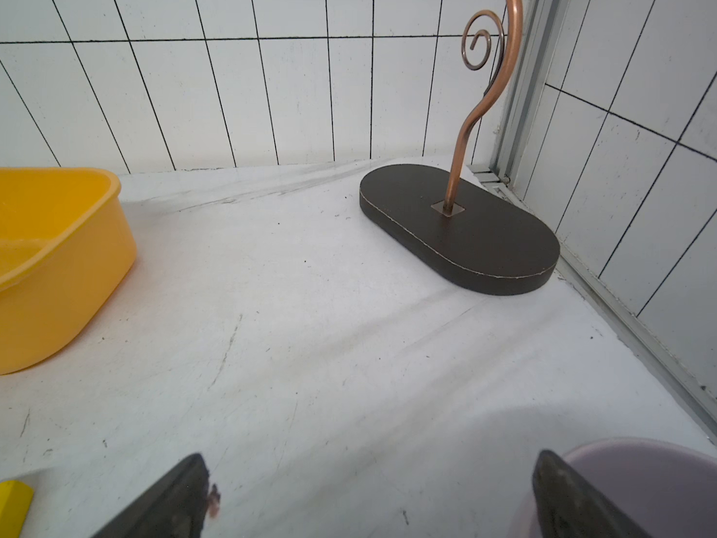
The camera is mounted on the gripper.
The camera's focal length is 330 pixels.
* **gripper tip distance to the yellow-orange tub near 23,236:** 0.384 metres
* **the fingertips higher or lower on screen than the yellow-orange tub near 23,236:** lower
